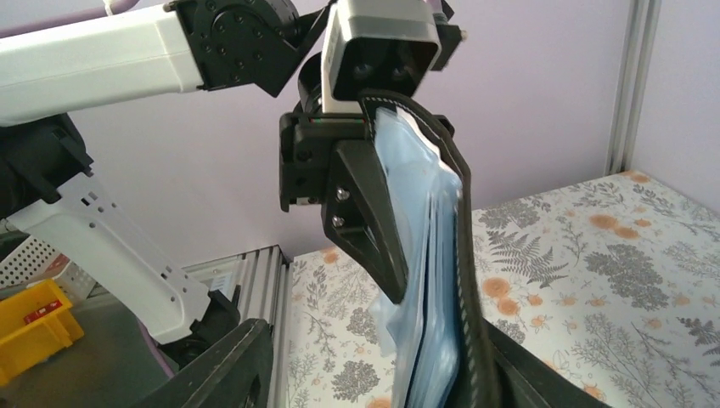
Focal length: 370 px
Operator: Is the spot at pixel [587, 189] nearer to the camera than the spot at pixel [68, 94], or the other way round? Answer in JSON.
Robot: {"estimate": "spot at pixel [68, 94]"}
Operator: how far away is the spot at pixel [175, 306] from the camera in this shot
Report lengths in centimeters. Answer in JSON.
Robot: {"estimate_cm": 39.0}
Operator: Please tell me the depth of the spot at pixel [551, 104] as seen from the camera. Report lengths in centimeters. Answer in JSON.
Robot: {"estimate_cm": 67.5}
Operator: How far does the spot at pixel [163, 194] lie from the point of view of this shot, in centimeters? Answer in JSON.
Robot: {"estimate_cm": 68.2}
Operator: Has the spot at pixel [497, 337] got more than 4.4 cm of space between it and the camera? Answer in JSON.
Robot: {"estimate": true}
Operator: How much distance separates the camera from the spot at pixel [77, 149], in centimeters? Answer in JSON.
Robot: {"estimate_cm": 33.0}
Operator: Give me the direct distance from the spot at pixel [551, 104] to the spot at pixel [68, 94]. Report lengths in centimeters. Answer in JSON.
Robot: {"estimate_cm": 71.0}
